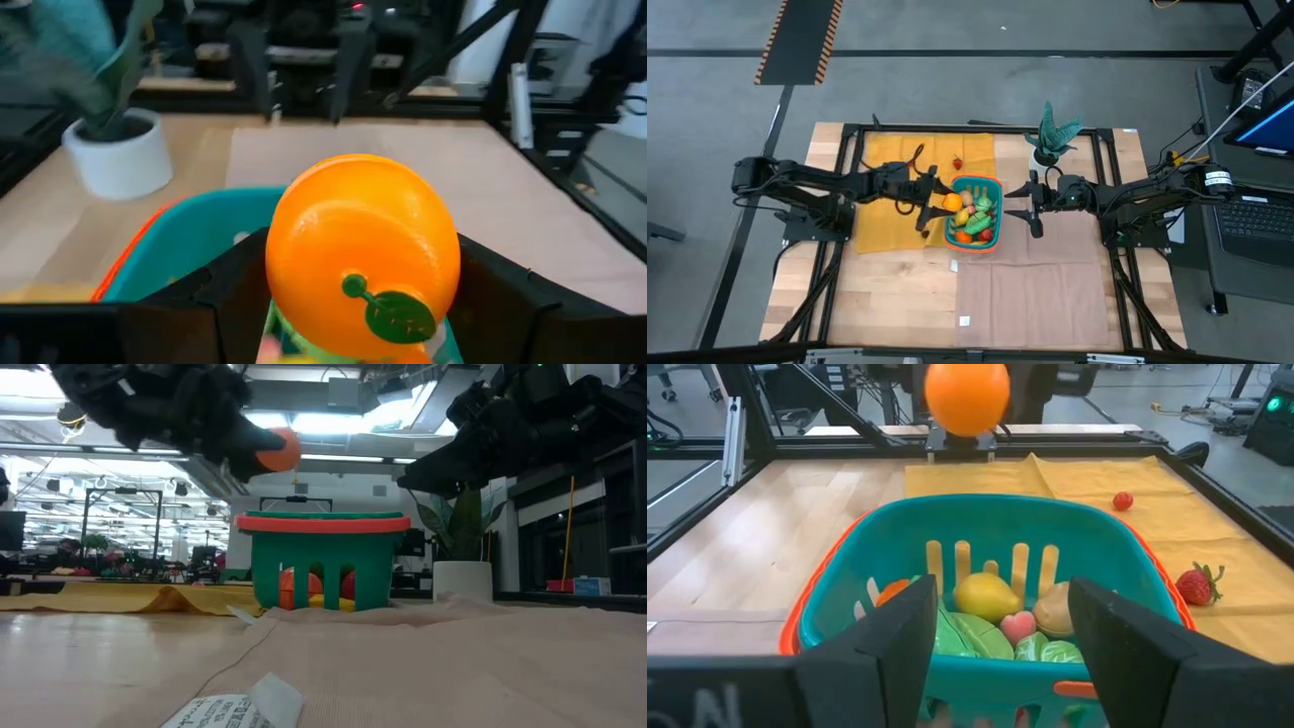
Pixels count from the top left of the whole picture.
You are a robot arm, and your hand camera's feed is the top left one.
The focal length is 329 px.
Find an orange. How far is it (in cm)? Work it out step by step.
Pixel: (361, 256)
Edge pixels: (266, 256), (460, 256)
Apparent size = 460 - 266 = 194 px
Physical size ≈ 4.9 cm
Distance = focal length × physical size / apparent size = 329 × 4.9 / 194 = 8.3 cm
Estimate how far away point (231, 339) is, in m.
0.066
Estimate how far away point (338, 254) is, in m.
0.077
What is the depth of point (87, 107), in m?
0.334
